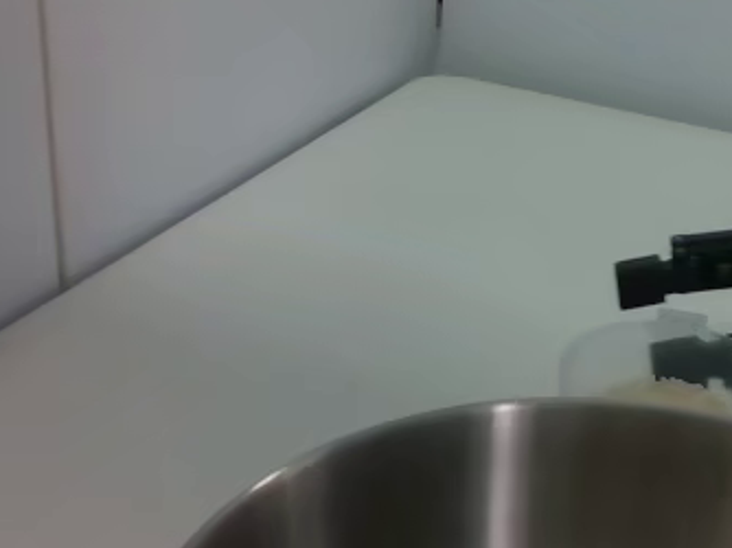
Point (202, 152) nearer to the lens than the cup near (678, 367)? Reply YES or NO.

NO

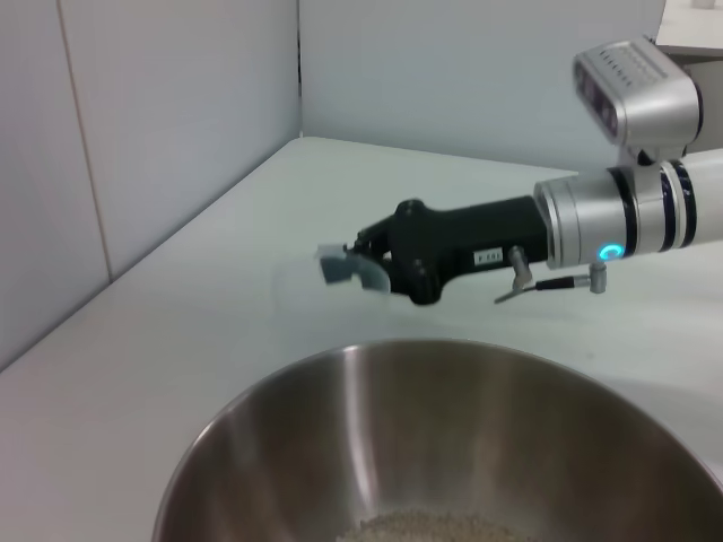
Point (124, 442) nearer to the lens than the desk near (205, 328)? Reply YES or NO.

YES

